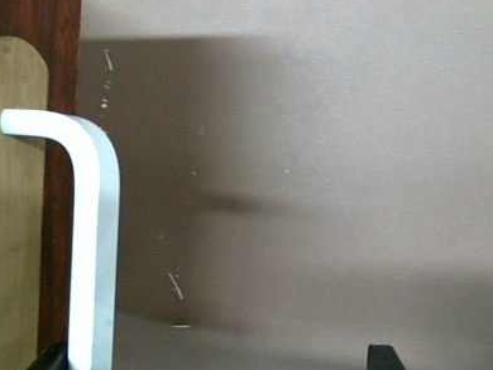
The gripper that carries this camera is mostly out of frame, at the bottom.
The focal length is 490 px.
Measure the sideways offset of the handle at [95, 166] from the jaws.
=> The side-to-side move that centers the gripper on the handle at [95, 166] is 1.4 in to the left.
